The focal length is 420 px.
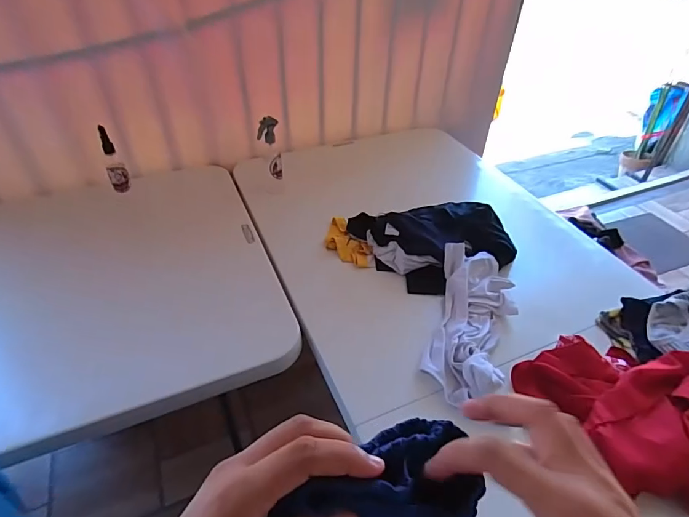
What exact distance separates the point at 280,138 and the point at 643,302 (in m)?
1.05

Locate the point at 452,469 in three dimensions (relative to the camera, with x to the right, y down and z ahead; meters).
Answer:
(0.058, 0.114, 0.227)

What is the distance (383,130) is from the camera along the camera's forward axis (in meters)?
1.47

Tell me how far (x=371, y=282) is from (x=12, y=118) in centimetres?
91.8

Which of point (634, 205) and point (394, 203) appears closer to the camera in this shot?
point (394, 203)

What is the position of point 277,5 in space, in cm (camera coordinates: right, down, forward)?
(-17.4, -65.8, 109.9)

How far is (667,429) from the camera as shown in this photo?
602mm

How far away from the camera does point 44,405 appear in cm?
168.9

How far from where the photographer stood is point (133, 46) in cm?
100.8

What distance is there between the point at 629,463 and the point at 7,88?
4.475 feet

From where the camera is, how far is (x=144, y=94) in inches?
42.59

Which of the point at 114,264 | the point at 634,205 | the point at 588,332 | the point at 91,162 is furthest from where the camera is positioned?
the point at 634,205

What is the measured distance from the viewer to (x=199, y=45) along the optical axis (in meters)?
1.08

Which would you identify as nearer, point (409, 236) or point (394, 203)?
point (409, 236)

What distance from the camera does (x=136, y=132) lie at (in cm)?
114.6

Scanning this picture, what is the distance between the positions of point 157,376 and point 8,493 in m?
1.40

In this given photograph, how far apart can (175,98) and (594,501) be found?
121.4 centimetres

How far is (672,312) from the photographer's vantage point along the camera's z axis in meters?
0.80

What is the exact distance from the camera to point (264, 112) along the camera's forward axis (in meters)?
1.27

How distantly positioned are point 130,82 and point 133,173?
259 mm

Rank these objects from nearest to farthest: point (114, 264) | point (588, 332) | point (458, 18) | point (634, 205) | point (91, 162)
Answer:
point (588, 332)
point (91, 162)
point (458, 18)
point (114, 264)
point (634, 205)

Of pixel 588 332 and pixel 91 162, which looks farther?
pixel 91 162

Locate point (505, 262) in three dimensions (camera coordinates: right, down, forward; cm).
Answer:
(35.7, 0.9, 93.9)
